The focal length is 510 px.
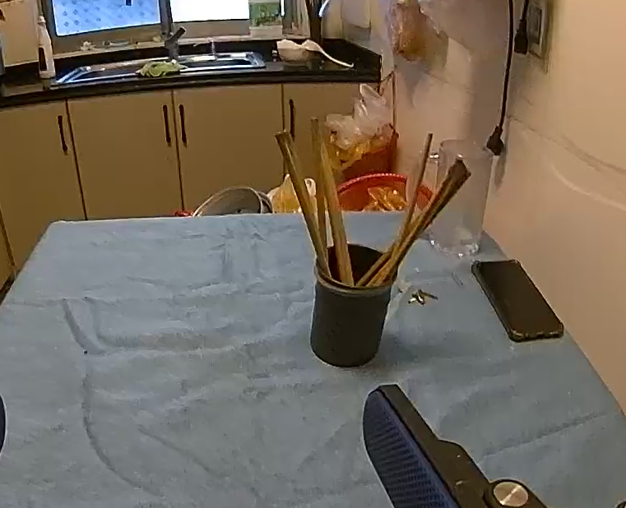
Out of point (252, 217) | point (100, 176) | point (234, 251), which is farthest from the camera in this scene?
point (100, 176)

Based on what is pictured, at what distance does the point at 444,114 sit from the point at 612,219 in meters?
0.634

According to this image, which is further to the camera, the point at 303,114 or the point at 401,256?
the point at 303,114

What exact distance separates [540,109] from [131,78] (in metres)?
1.298

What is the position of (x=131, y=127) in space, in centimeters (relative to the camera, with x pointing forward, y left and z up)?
(158.8, 59.9, 43.5)

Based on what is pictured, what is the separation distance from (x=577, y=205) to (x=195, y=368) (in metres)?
0.613

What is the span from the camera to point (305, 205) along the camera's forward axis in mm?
464

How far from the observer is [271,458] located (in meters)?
0.402

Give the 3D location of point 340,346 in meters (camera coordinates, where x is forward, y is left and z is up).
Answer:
(0.500, -0.030, -0.091)

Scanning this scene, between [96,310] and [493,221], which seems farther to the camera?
[493,221]

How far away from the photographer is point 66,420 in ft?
1.323

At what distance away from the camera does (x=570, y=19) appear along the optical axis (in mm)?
650

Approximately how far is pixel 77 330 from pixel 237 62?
142.1 centimetres

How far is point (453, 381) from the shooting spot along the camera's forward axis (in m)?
0.501

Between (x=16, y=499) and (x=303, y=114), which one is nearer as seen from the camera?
(x=16, y=499)

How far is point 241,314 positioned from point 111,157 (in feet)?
4.212

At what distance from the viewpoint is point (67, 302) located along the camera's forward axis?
0.561 m

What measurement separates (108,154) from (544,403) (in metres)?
1.567

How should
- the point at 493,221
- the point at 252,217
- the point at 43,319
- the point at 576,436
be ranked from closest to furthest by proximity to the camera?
1. the point at 576,436
2. the point at 43,319
3. the point at 252,217
4. the point at 493,221

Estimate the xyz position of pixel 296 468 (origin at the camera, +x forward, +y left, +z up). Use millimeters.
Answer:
(394, 7, -176)

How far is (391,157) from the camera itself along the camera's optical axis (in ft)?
5.157

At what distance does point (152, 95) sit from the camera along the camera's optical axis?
5.091ft

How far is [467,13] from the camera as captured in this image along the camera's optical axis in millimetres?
828
